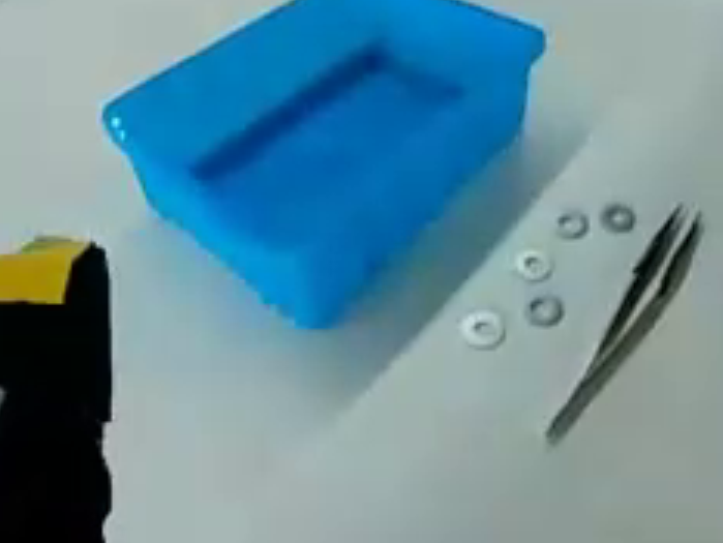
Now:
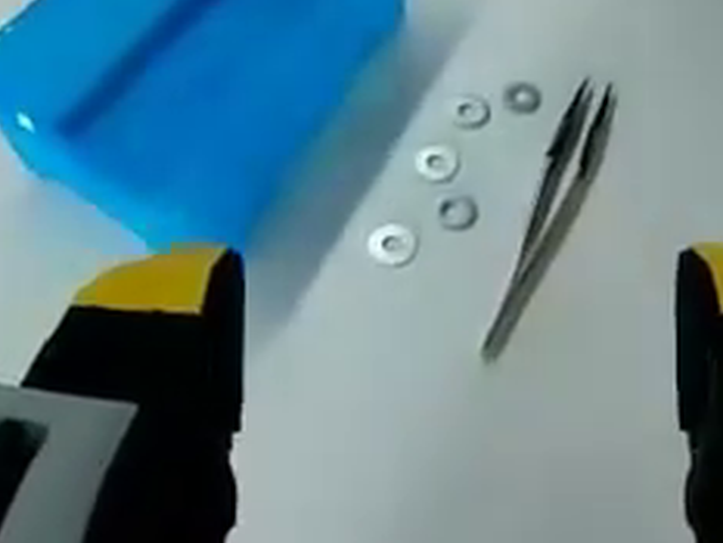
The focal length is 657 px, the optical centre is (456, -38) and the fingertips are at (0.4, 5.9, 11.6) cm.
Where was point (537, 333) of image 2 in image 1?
[600, 423]
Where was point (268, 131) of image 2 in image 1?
[390, 215]
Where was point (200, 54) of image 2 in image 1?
[329, 134]
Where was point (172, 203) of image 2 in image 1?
[287, 261]
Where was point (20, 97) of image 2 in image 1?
[159, 141]
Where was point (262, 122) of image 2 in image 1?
[387, 206]
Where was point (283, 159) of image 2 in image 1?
[396, 240]
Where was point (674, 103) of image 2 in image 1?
out of view
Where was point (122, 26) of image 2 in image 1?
[261, 95]
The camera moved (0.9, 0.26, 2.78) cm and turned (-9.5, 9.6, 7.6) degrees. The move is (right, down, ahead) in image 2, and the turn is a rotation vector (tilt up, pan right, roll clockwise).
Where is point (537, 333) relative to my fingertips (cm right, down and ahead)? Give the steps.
Match in image 1: (600, 423)
Lens distortion: too large to triangulate
Depth by eye: about 17.7 cm
Right of the camera: about 2.5 cm
Down from the camera: about 11.4 cm
Offset = (right, down, depth) - fingertips = (2.5, 11.4, 17.7) - (0.4, 5.9, 11.6) = (2.1, 5.5, 6.1) cm
Between the fingers? no
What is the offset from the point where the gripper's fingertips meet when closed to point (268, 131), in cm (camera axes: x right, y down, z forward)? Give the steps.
Match in image 1: (390, 215)
Lens distortion: too large to triangulate
Depth by eye: about 20.6 cm
Right of the camera: about -6.2 cm
Down from the camera: about 5.6 cm
Offset = (right, down, depth) - fingertips = (-6.2, 5.6, 20.6) - (0.4, 5.9, 11.6) = (-6.6, -0.3, 9.0) cm
Between the fingers? no
